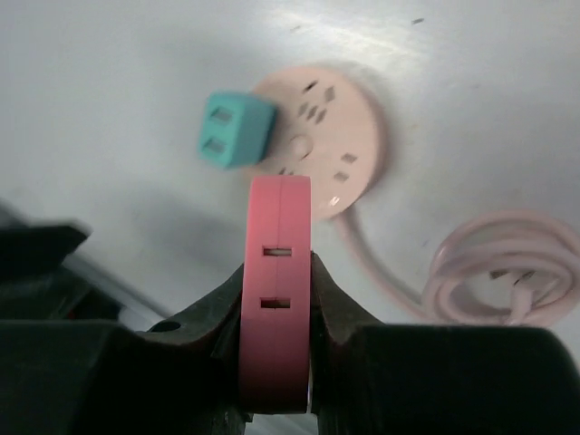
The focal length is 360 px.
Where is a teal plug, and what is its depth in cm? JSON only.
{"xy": [238, 120], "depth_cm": 19.3}
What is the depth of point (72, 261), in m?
0.384
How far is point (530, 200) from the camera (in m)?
0.209
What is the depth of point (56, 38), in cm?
30.8
